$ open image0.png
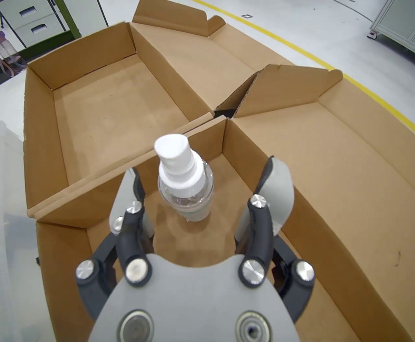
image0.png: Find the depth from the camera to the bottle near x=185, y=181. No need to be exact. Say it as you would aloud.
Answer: nine centimetres
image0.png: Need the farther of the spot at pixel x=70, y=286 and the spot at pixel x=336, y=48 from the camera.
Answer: the spot at pixel x=336, y=48
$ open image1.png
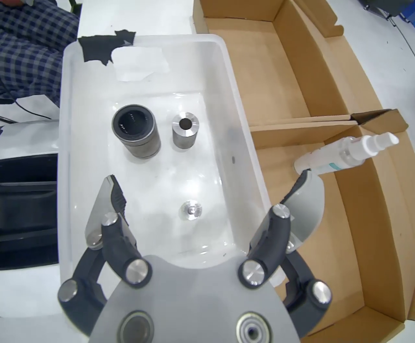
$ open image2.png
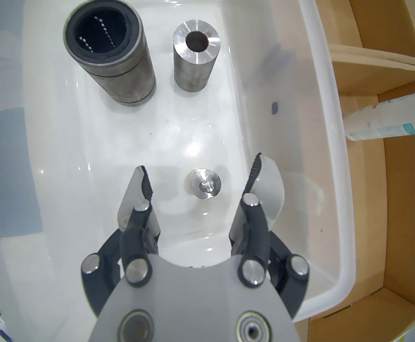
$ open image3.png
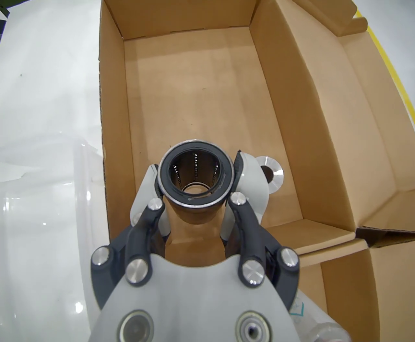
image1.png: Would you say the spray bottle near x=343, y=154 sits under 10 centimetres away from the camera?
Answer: nope
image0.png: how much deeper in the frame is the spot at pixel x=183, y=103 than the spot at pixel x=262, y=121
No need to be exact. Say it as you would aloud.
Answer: six centimetres
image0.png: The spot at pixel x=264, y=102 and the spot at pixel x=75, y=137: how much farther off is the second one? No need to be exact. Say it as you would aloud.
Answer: eight centimetres
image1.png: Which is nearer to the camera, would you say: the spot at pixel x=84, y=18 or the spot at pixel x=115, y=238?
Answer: the spot at pixel x=115, y=238
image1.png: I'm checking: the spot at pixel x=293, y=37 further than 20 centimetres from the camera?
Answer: yep
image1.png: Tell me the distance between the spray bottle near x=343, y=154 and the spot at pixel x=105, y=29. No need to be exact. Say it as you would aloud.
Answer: forty-eight centimetres
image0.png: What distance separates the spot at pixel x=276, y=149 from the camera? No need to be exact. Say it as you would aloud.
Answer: fifteen centimetres
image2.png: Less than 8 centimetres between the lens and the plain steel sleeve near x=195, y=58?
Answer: nope
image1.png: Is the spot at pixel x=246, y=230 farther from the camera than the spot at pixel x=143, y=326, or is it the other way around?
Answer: the spot at pixel x=246, y=230
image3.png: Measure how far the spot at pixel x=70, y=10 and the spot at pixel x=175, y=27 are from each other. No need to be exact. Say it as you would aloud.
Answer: twenty-one centimetres
